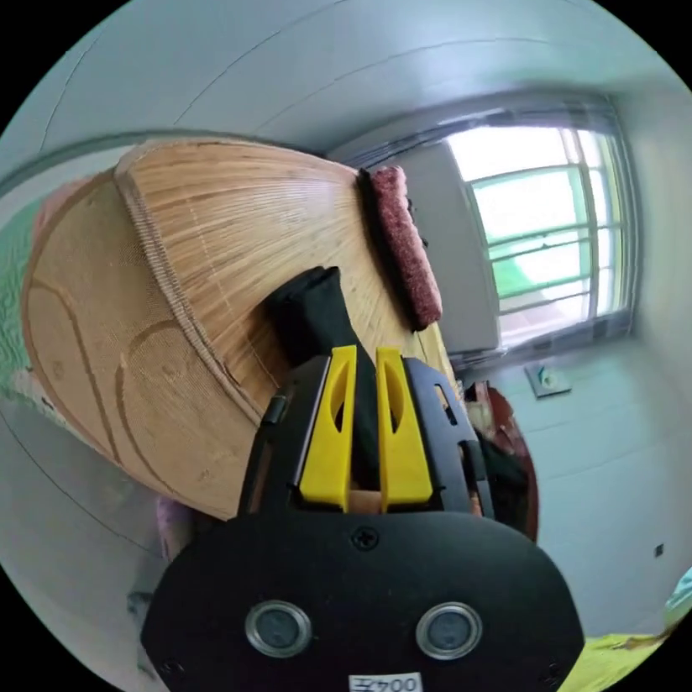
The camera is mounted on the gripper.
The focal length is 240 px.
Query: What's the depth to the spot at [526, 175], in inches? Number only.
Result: 68.4
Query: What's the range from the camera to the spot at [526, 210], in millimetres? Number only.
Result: 1962
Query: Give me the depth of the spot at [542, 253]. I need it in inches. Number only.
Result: 85.1
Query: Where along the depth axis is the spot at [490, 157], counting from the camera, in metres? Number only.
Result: 1.774
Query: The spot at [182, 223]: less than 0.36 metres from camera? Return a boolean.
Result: True
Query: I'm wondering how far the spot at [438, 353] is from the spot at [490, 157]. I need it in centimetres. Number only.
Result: 226.9
